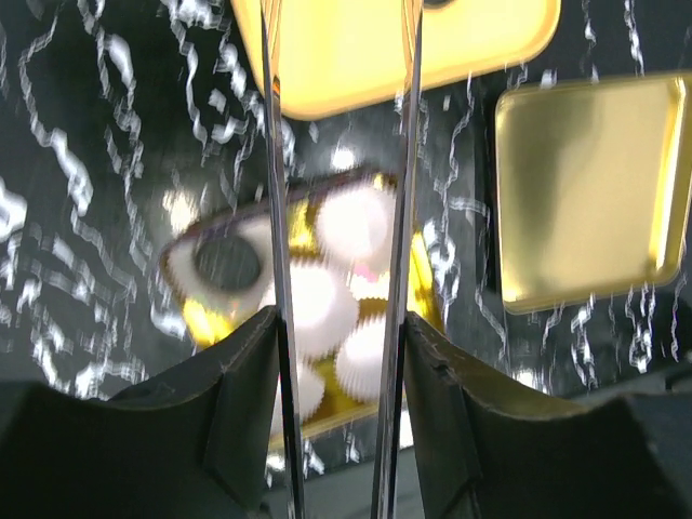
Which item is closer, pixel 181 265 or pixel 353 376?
pixel 181 265

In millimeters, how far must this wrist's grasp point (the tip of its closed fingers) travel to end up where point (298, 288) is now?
151

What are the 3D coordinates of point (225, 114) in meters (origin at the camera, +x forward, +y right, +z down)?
(0.293, -0.085, -0.104)

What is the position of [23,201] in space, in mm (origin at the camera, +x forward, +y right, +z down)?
(287, -223, -43)

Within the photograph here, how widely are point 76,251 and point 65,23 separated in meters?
0.149

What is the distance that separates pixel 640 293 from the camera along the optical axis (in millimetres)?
393

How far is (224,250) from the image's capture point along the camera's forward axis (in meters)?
0.298

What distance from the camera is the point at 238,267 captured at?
304 millimetres

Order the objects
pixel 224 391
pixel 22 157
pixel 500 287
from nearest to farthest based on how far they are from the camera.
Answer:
1. pixel 224 391
2. pixel 22 157
3. pixel 500 287

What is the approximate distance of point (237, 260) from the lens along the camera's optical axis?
0.992 ft

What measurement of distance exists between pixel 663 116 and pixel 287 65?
309mm

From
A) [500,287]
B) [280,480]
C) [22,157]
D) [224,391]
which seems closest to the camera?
[224,391]

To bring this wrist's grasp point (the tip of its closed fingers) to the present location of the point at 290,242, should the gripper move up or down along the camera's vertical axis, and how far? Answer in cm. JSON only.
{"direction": "up", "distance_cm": 3.4}

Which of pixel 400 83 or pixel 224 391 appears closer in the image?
pixel 224 391

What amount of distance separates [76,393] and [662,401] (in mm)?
392

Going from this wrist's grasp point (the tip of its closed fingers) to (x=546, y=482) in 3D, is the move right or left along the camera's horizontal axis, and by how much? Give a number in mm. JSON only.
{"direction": "right", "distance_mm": 26}

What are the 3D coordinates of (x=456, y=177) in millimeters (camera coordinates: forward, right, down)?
(333, 86, -68)

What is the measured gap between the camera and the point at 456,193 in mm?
337

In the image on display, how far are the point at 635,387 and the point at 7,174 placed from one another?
0.571 metres

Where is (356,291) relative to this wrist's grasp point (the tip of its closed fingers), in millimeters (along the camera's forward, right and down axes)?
(158, 8, 1)

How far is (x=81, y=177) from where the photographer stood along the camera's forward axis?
0.948 feet

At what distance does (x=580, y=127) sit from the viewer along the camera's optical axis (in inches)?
13.26

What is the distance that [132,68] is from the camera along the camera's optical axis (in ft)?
0.906

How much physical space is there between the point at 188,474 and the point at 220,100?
27.7cm

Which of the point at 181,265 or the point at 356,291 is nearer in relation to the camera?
the point at 181,265

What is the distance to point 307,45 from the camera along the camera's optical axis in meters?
0.287

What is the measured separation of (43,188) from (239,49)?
0.165 meters
